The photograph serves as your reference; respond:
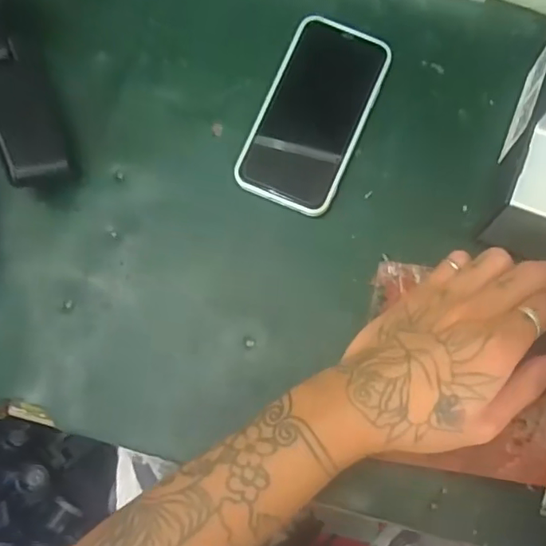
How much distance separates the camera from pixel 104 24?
46.3cm

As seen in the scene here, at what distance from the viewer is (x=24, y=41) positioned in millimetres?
442

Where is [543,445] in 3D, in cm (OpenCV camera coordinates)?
(17.4, 11.1, 33.6)

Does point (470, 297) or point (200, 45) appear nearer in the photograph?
point (470, 297)

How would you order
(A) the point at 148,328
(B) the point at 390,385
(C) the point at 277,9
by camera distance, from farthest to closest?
1. (C) the point at 277,9
2. (A) the point at 148,328
3. (B) the point at 390,385

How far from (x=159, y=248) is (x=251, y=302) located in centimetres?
7.7

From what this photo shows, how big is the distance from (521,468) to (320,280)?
189mm

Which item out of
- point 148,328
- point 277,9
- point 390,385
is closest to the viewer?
point 390,385

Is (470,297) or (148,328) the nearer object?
(470,297)

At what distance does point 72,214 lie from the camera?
0.44m

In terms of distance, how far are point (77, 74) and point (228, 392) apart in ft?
0.85

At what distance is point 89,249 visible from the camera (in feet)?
1.42

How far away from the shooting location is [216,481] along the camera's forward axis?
12.13 inches

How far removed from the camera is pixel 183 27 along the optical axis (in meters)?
0.47

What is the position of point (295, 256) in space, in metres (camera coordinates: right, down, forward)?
(0.018, -0.011, 0.421)

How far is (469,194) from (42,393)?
33.9 cm

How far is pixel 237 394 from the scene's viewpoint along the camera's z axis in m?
0.39

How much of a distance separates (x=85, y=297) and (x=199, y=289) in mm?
81

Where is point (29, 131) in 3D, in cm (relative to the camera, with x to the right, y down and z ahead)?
(-16.5, -9.5, 42.7)

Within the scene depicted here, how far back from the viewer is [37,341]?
420 mm

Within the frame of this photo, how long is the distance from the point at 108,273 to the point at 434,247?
239mm

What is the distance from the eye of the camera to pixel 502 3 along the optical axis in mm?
443
